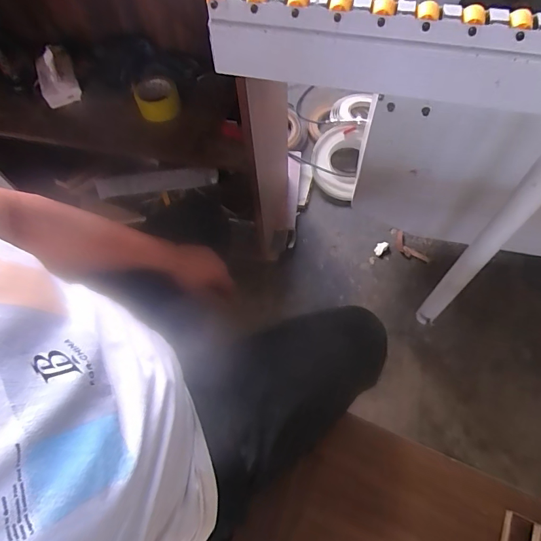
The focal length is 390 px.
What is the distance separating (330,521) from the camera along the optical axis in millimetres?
645

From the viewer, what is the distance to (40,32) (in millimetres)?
1017

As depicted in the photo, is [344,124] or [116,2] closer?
[116,2]

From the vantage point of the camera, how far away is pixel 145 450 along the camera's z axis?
35.3cm

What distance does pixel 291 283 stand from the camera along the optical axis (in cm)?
124.9

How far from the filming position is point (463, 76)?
0.47 meters

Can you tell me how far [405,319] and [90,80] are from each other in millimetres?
1050

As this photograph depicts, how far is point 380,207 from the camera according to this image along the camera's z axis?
1.08 m

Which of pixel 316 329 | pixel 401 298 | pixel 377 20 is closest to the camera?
pixel 377 20

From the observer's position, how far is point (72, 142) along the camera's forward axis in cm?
96.4

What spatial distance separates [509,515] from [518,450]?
0.47 m

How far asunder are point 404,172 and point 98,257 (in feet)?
2.37

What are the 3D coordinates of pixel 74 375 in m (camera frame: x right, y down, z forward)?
(-0.151, 0.081, 0.301)

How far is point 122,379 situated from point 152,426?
5.9cm

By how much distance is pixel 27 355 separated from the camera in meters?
0.28

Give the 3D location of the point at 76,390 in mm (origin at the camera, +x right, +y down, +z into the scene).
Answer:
(-147, 91, 295)

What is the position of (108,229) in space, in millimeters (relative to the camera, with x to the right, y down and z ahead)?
(-234, -59, 563)

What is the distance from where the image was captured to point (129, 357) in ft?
1.27

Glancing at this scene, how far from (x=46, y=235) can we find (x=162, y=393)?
0.28 metres

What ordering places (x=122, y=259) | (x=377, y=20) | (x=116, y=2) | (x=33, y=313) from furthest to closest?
1. (x=116, y=2)
2. (x=122, y=259)
3. (x=377, y=20)
4. (x=33, y=313)

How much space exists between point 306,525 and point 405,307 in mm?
668

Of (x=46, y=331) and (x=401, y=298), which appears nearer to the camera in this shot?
(x=46, y=331)

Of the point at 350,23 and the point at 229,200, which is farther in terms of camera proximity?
the point at 229,200
